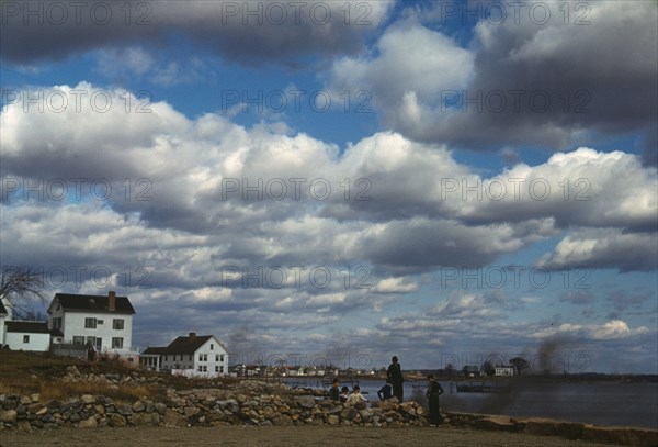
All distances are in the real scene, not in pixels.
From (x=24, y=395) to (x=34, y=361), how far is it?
29.0 meters

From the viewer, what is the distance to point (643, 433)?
19.3 metres

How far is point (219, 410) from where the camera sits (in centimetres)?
2502

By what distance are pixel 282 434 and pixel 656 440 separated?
367 inches

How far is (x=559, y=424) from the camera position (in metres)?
21.8

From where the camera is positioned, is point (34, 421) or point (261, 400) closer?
point (34, 421)

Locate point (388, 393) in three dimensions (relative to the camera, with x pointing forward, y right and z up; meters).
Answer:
(29.12, 2.15, -6.11)

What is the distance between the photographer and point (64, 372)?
4528 cm

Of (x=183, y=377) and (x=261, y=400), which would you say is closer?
(x=261, y=400)

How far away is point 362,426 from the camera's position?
81.8ft

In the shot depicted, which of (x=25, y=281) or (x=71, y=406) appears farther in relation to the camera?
(x=25, y=281)

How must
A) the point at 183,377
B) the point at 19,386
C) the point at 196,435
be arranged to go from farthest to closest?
the point at 183,377, the point at 19,386, the point at 196,435

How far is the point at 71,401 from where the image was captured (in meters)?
23.2

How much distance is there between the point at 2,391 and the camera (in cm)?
2550

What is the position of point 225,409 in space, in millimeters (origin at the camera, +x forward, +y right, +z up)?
(25125, -3213, -5745)

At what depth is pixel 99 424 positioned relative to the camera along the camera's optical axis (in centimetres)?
2306

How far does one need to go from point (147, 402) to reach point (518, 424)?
425 inches

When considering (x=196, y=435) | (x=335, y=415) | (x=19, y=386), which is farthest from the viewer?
(x=19, y=386)

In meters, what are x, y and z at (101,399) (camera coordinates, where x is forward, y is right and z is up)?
(23.66, -6.64, -5.12)

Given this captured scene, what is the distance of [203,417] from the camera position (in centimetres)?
2459

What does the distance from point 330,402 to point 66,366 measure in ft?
89.2

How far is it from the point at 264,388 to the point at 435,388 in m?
43.2

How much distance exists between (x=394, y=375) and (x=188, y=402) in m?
7.22
